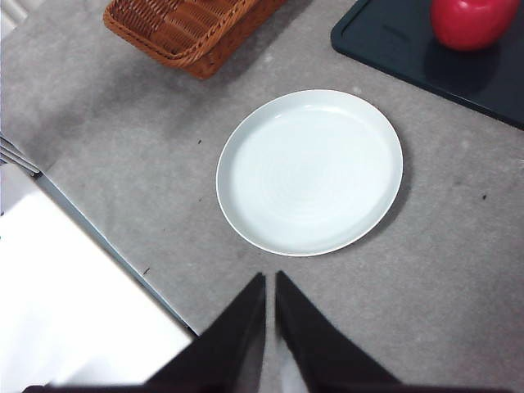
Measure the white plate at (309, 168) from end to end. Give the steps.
Real size ≈ 18.4 cm
Opposite edges: (217, 173), (401, 173)
Size in pixels = 401 − 217 = 184 px
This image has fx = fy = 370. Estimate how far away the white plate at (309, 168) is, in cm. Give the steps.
Distance from the camera = focal length × real size ÷ size in pixels = 370 × 18.4 ÷ 184 = 37.0 cm
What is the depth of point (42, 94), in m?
0.56
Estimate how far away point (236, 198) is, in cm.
38.5
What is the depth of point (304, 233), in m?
0.35
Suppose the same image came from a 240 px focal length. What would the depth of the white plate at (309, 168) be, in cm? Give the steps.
Distance from the camera = focal length × real size ÷ size in pixels = 240 × 18.4 ÷ 184 = 24.0 cm
